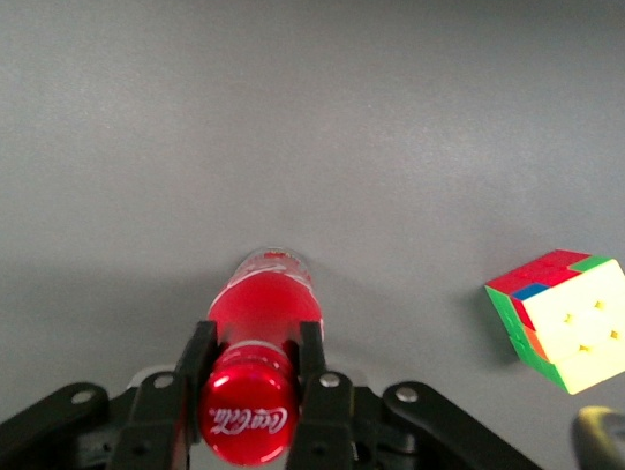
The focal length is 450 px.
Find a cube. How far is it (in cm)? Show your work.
Position in the image: (567, 307)
Edges: (543, 255), (603, 380)
Size in the image = sqrt((603 - 543)^2 + (380 - 255)^2) = 139 px
True size: about 7.6 cm
Distance = focal length * true size / size in the image = 450 * 7.6 / 139 = 24.6 cm
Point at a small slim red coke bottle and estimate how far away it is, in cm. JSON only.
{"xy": [249, 407], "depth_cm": 11.5}
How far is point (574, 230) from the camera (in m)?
0.292
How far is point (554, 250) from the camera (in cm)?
29.3
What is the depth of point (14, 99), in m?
0.315
